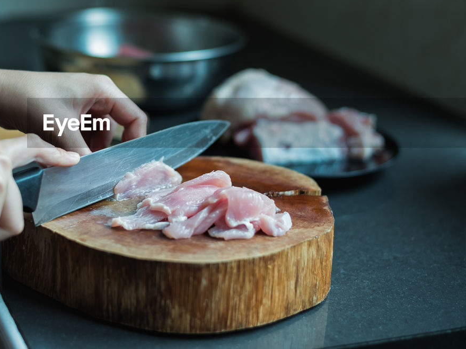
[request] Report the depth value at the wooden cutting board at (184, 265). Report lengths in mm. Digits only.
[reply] 732
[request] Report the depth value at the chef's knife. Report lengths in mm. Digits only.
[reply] 810
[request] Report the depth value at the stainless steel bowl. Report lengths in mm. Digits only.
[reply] 1292
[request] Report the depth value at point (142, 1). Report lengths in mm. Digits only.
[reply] 1671
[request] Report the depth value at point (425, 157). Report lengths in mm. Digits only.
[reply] 1061
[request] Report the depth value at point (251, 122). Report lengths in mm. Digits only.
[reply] 1050
